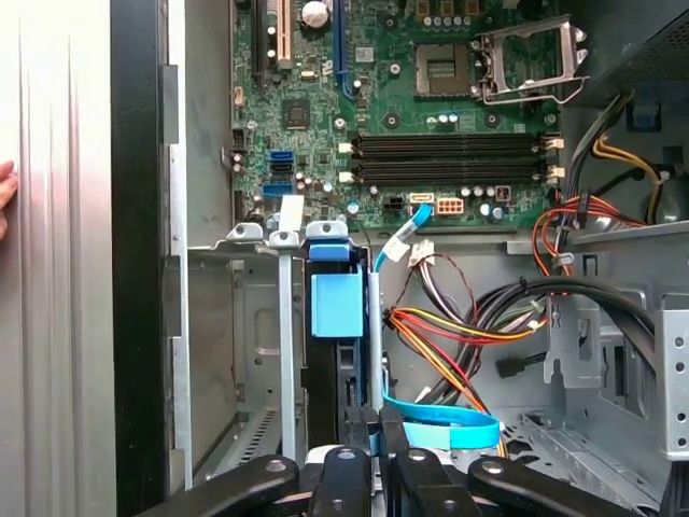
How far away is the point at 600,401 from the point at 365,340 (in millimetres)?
186

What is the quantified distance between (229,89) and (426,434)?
0.894 feet

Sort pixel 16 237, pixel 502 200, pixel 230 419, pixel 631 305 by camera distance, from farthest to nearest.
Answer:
pixel 16 237 > pixel 502 200 > pixel 230 419 > pixel 631 305

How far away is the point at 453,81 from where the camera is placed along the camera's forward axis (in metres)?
0.315

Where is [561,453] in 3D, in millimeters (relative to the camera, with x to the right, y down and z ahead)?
(132, 115, 256)

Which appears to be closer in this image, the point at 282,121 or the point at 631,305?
the point at 631,305

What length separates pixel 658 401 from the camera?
17.4cm

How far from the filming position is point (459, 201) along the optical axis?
0.306m

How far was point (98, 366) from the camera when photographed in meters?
0.338

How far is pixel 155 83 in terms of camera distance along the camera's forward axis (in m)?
0.161

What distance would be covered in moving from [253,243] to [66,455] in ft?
0.950

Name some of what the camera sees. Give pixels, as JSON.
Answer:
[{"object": "thin blue cable", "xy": [441, 430]}]

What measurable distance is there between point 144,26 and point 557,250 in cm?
27.7

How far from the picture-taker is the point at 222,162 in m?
0.297

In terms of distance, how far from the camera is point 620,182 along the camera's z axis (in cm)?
32.4

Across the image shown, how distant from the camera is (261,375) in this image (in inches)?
12.97

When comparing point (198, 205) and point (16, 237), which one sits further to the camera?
point (16, 237)

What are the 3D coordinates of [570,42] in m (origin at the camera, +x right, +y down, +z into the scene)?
(0.156, -0.154, 0.291)
